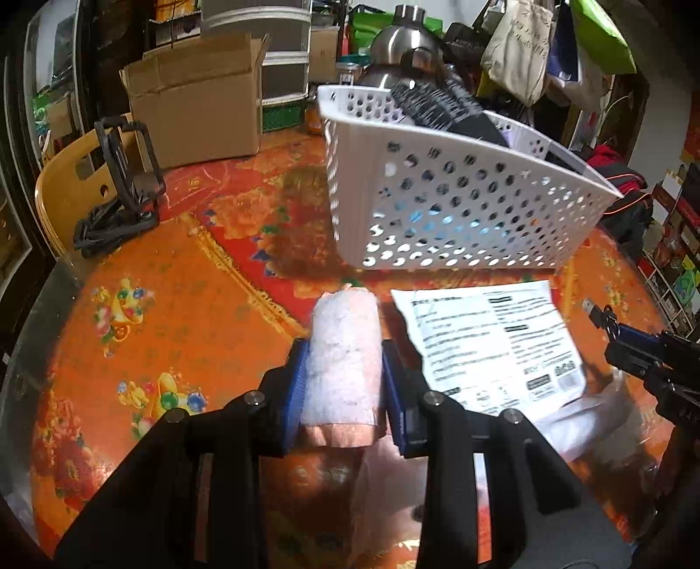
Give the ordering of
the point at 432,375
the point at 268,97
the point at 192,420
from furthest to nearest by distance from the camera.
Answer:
the point at 268,97, the point at 432,375, the point at 192,420

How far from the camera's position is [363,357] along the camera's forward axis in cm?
10.1

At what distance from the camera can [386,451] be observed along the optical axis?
12.0 cm

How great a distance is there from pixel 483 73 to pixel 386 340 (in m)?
1.29

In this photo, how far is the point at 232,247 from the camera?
22.9 cm

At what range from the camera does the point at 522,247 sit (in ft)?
0.63

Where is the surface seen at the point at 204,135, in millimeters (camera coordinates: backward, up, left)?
(-333, 218, 210)

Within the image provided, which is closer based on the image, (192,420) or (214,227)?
(192,420)

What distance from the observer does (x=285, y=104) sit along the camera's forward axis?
0.46 m

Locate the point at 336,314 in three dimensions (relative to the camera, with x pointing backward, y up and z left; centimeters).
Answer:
(-11.7, -1.6, 0.2)

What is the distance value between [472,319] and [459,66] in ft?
4.13

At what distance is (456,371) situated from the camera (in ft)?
0.48

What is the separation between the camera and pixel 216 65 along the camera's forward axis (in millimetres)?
251

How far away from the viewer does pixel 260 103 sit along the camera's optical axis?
368 mm

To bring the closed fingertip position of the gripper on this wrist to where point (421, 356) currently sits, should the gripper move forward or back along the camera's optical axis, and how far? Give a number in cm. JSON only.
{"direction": "forward", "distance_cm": 2.8}

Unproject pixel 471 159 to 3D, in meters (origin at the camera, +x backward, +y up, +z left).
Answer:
(-0.128, 0.066, -0.072)

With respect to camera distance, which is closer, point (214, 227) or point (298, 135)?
point (214, 227)

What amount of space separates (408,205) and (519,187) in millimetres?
79

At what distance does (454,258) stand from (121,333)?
27.0cm

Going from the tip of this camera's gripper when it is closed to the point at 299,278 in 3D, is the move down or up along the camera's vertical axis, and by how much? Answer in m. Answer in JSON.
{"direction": "up", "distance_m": 0.035}

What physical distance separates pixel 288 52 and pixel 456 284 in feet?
1.67

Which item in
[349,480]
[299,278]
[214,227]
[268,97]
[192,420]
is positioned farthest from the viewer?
[268,97]

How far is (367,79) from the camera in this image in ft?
1.17

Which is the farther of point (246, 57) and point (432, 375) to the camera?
point (246, 57)

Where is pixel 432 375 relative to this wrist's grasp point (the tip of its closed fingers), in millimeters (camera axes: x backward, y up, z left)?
(-16, -23, -54)

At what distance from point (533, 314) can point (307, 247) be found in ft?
0.66

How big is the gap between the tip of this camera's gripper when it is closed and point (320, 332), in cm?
2.3
